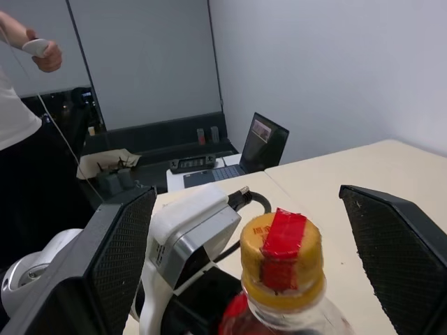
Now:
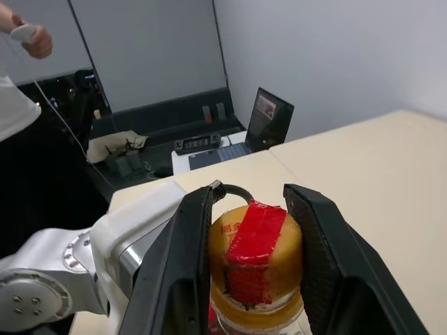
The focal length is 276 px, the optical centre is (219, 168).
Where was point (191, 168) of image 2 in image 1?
[186, 186]
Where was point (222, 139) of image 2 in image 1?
[217, 160]
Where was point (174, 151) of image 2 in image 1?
[169, 170]
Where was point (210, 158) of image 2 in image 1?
[205, 178]
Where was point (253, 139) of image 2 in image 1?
[248, 161]
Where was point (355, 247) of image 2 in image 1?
on the gripper
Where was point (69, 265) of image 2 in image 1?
moved
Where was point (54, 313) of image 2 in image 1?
moved
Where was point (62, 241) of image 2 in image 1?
moved
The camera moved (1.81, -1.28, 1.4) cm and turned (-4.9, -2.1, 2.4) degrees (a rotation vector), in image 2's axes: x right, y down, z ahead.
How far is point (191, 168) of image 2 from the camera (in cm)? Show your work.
In image 1: (186, 186)
Lens distortion: small
With the camera's turn undone = (186, 186) rotated by (4.9, 2.1, -2.4) degrees = (197, 163)
Disparity in x = 197 - 191 = 6 px, too small to triangulate
Estimated depth ~ 96.5 cm
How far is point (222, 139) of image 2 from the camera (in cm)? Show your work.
In image 1: (217, 160)
Lens distortion: small
With the camera's turn undone = (217, 160) rotated by (4.9, 2.1, -2.4) degrees = (226, 136)
Disparity in x = 226 - 222 = 4 px, too small to triangulate
Estimated depth ~ 113.4 cm
